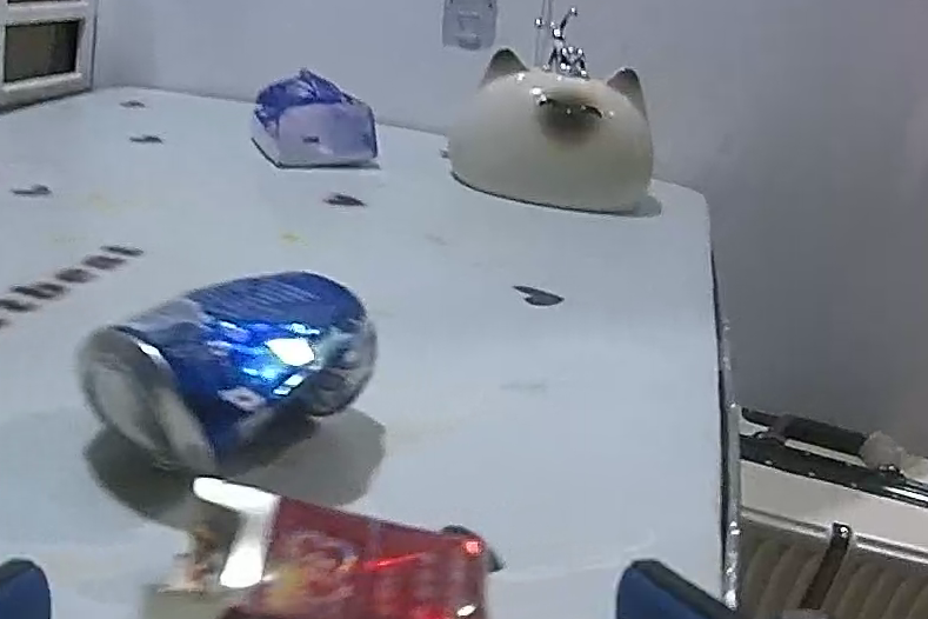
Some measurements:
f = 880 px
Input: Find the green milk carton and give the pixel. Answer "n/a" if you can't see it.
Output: n/a
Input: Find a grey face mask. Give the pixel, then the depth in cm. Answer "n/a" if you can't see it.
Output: n/a
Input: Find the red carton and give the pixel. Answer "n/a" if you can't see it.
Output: column 334, row 613
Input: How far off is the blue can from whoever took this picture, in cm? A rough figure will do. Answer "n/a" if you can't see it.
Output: 29 centimeters.
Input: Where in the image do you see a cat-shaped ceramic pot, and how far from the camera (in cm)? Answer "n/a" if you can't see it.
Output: column 552, row 142, 67 centimeters
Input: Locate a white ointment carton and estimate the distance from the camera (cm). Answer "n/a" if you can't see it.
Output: n/a
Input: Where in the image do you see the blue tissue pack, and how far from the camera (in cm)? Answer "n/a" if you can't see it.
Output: column 316, row 125, 72 centimeters
